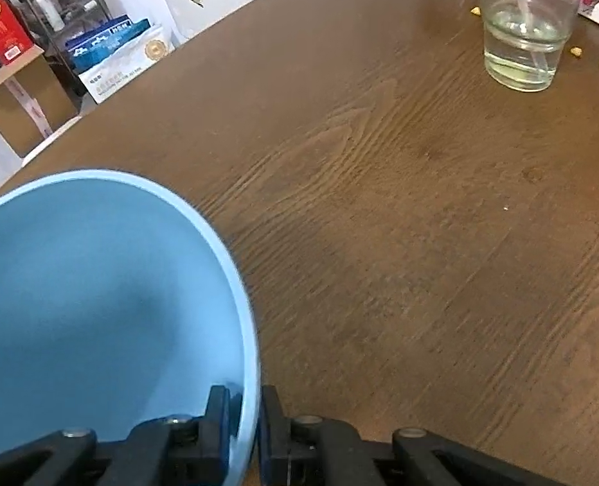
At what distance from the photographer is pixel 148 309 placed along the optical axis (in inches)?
6.80

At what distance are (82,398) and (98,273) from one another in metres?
0.06

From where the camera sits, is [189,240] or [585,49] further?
[585,49]

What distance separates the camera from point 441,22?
0.41 metres

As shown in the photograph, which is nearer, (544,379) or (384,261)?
(544,379)

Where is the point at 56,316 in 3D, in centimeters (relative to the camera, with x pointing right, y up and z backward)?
(-9.6, -2.8, -16.9)

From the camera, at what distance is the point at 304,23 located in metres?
0.44

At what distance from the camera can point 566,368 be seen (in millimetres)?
228

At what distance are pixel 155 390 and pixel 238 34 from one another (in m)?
0.38

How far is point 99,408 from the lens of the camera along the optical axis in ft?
0.58

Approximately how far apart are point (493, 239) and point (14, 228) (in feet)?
0.84

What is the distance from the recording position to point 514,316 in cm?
25.0

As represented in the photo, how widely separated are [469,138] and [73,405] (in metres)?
0.30

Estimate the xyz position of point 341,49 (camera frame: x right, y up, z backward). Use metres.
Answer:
(0.041, 0.175, -0.404)

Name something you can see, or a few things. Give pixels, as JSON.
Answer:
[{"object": "clear drinking glass", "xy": [526, 22]}]

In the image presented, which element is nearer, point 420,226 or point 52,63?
point 420,226

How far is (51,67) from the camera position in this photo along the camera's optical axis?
159.4 centimetres

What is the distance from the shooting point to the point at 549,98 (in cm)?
33.9
